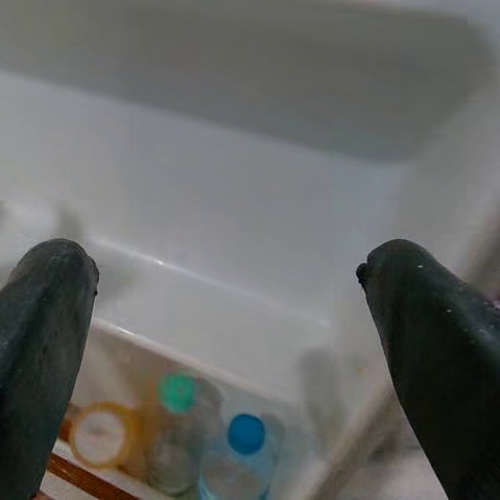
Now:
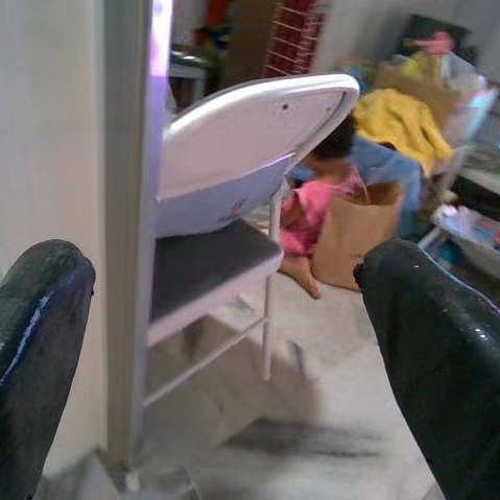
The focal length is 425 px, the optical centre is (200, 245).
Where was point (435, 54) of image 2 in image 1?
out of view
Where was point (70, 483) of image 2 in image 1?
out of view
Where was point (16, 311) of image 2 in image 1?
on the gripper
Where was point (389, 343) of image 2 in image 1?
on the gripper
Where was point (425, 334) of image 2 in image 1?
on the gripper
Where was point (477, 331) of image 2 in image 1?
on the gripper
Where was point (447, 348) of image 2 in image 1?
on the gripper
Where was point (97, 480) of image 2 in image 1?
out of view
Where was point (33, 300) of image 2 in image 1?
on the gripper
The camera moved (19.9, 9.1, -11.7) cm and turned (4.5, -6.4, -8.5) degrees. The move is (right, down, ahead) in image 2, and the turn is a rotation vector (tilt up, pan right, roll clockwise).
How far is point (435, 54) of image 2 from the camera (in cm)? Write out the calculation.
Same point in image 1: out of view, so can't triangulate
Depth by eye ≈ 136.7 cm
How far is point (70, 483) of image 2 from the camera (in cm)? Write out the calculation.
Same point in image 1: out of view, so can't triangulate
Depth by eye ≈ 80.3 cm
